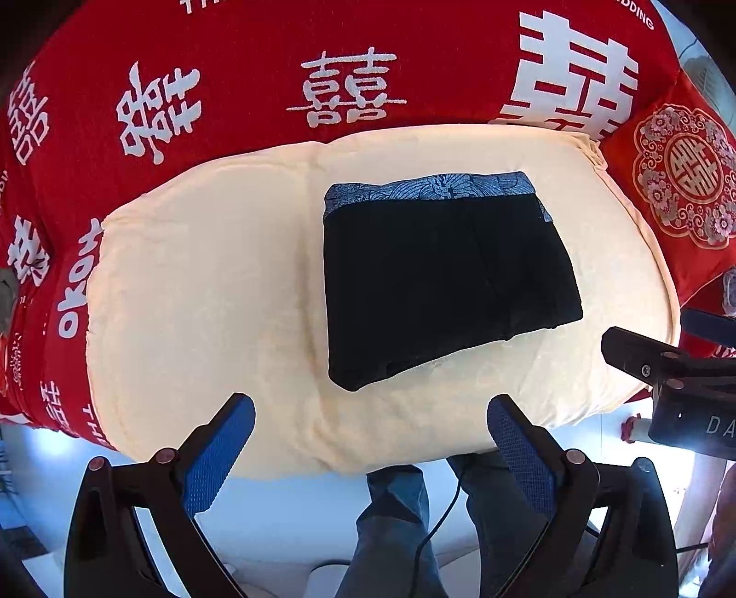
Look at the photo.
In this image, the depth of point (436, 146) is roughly 0.40 m.
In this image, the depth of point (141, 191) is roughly 0.39 m.
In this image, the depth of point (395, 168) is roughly 0.39 m.
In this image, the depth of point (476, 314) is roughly 0.24 m.
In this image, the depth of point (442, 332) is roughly 0.24 m.
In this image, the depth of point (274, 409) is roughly 0.31 m.
